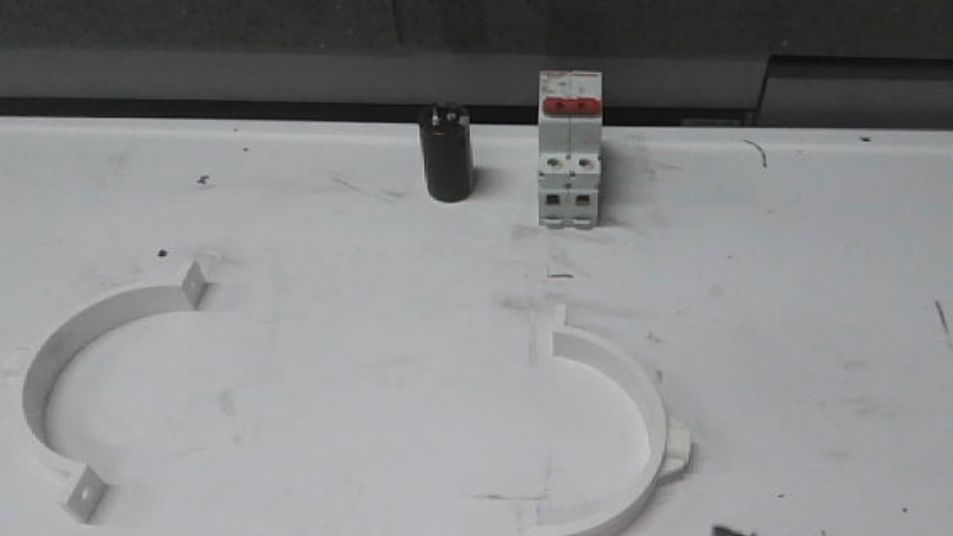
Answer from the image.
### Please state how far the black cylinder at 443,122 has to travel left/right, up/down and forward/back, in directions relative to the camera, to get to the breaker at 569,96.
right by 71 millimeters, up by 8 millimeters, back by 18 millimeters

### From this view, does the black cylinder appear wider than 10 millimeters?
yes

### Does the breaker measure narrower than 81 millimeters?
yes

